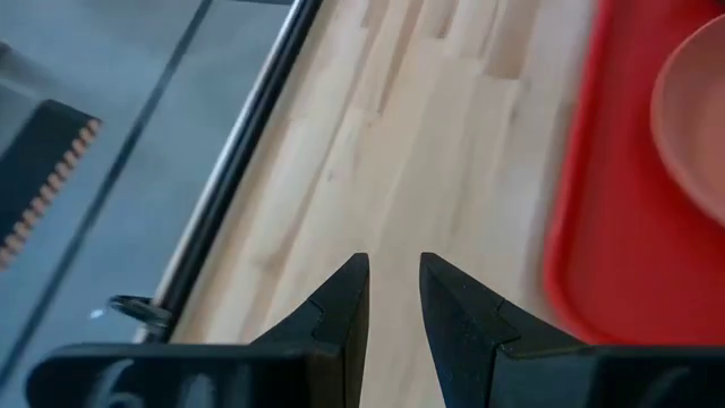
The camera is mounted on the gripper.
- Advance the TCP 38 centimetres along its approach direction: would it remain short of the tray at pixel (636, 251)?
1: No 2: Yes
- 1
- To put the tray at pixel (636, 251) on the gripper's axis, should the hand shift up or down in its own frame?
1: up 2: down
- 2
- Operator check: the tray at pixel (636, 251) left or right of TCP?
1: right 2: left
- 1
